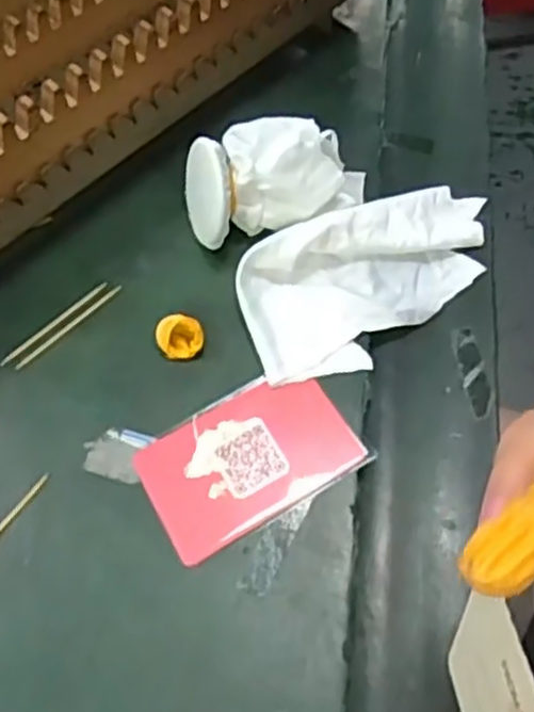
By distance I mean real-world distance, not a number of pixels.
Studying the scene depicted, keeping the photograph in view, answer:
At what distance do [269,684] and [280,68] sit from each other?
0.321m

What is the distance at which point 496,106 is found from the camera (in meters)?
1.416

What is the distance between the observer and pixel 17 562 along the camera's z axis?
1.051 ft

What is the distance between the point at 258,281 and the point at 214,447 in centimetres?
8.4

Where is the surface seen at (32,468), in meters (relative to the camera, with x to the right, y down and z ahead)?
(-0.100, 0.047, 0.338)

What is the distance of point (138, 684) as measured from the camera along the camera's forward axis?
295 millimetres

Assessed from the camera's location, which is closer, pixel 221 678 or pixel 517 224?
pixel 221 678

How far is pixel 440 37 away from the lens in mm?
478

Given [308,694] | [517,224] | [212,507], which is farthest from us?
[517,224]

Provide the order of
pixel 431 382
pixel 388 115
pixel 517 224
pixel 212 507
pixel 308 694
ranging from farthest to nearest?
pixel 517 224
pixel 388 115
pixel 431 382
pixel 212 507
pixel 308 694

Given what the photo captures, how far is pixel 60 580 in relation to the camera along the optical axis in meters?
0.316

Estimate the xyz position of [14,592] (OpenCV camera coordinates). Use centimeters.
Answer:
(-9.8, 9.0, 31.4)

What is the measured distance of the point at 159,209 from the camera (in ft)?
1.331

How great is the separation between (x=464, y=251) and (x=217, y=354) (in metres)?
0.139

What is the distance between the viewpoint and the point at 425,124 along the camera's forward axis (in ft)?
1.441

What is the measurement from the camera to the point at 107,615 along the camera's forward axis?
1.009 ft

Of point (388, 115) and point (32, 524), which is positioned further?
point (388, 115)

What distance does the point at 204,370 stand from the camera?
1.179ft

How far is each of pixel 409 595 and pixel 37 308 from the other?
0.216m

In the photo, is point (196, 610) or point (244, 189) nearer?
point (196, 610)

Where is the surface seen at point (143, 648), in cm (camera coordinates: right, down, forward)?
(-4.6, 10.7, 30.1)

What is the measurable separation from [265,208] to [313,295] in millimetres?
51

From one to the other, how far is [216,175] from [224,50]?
9.2cm
